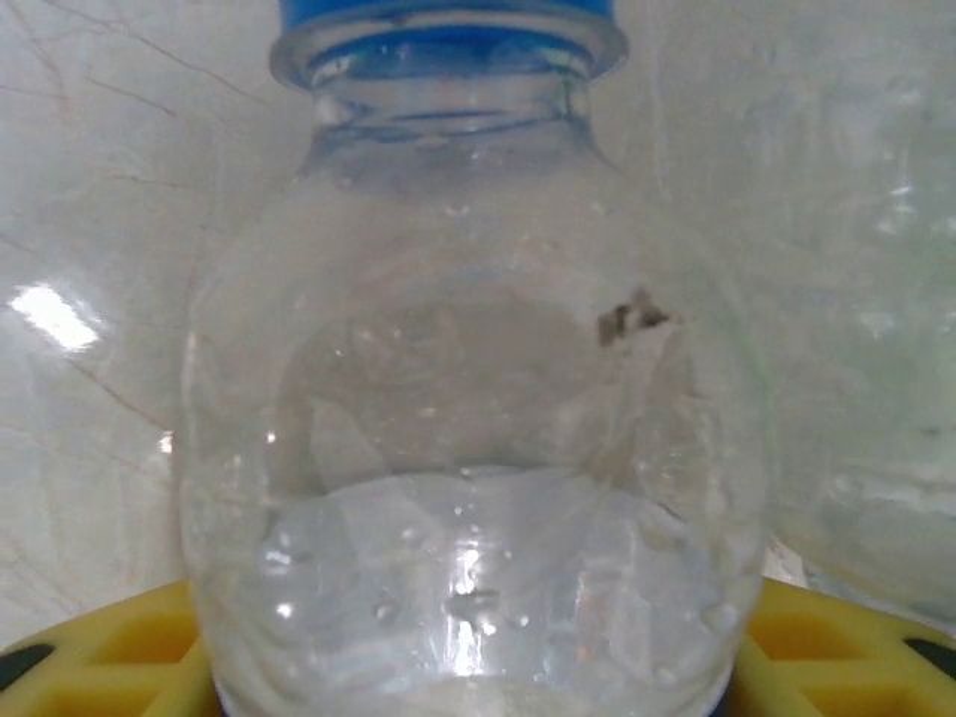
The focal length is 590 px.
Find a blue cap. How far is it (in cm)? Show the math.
Position in the image: (309, 33)
Edges: (275, 44), (626, 44)
Size in the image = 626 - 275 = 351 px
Physical size ≈ 4.8 cm
Depth = focal length × physical size / size in the image = 590 × 4.8 / 351 = 8.1 cm
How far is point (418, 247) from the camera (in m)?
0.07
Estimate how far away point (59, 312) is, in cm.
8.0
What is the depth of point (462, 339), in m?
0.07
